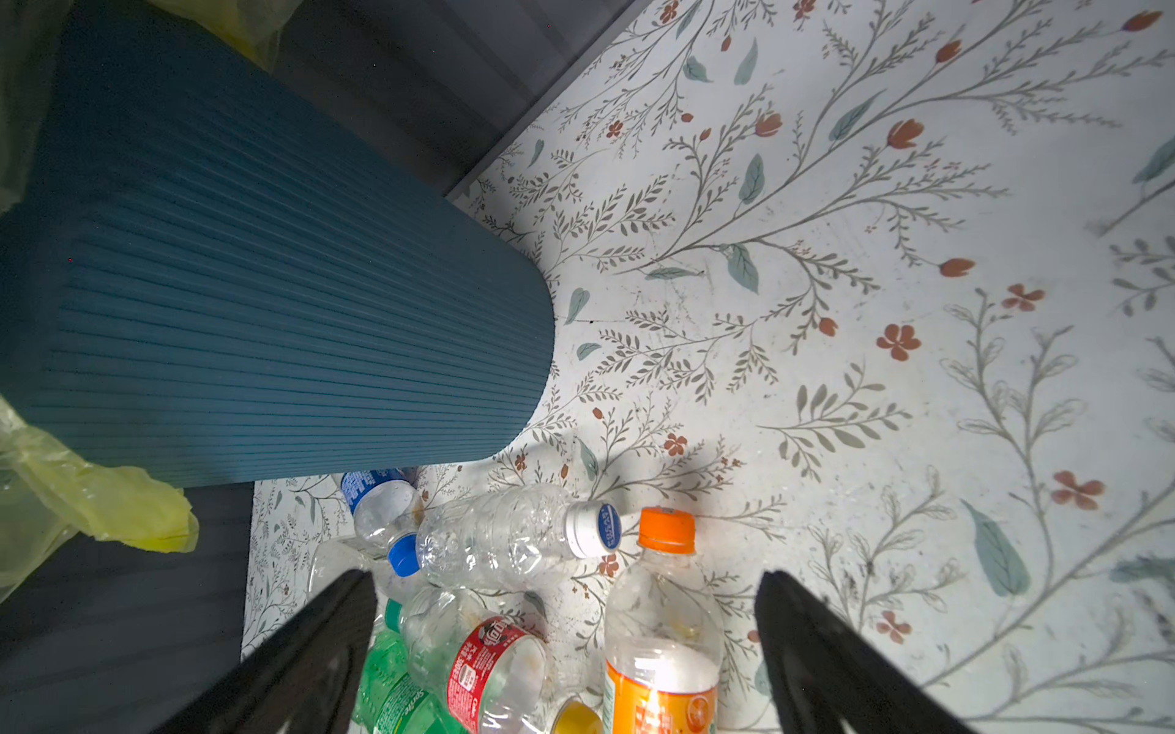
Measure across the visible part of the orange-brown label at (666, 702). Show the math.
Physical span ≈ 5.4 cm
Edge pixels: (604, 698), (715, 706)
Span in the image = √((715 − 604)² + (706 − 698)²) = 111 px
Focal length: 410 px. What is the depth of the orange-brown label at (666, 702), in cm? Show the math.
Distance = focal length × physical span / span in the image = 410 × 5.4 / 111 = 19.9 cm
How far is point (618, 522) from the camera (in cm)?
25.9
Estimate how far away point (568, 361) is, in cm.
33.5
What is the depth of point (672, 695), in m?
0.192
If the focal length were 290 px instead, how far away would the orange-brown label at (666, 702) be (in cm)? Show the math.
Distance = focal length × physical span / span in the image = 290 × 5.4 / 111 = 14.1 cm
